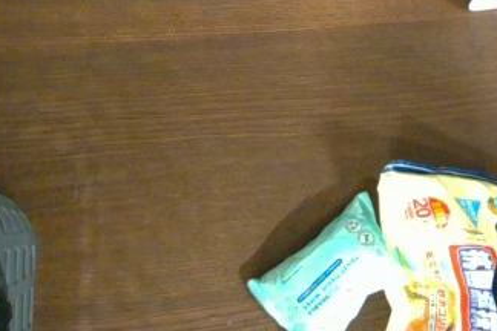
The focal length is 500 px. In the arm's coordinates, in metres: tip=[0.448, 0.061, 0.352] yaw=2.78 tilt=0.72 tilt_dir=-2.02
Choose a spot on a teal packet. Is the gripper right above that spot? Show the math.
Teal packet: at (315, 290)
Spot straight below the gripper: (222, 235)
Offset right in the picture: about 0.078 m
Offset up in the picture: about -0.043 m
Picture right, in the arm's axes = (cos(yaw), sin(yaw)) = (cos(2.78), sin(2.78)) = (-0.935, 0.354)
Picture up, in the arm's axes = (-sin(yaw), cos(yaw)) = (-0.354, -0.935)
Move = offset right * picture right + offset up * picture up = 0.078 * (-0.935, 0.354) + (-0.043) * (-0.354, -0.935) = (-0.058, 0.068) m
New position = tip + move = (0.448, 0.061) + (-0.058, 0.068) = (0.390, 0.129) m
Distance to move = sqrt((-0.058)^2 + 0.068^2) = 0.089 m
Lined up (within 0.02 m)? 0.089 >= 0.02, so no
